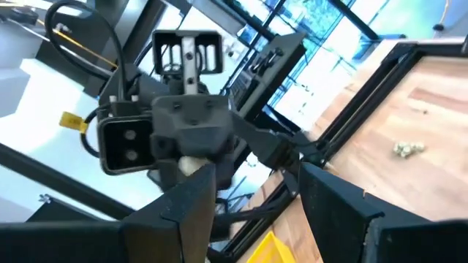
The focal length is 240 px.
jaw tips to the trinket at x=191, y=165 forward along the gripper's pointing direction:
0.063 meters
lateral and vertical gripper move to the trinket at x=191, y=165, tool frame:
Left 0.046 meters; down 0.032 meters
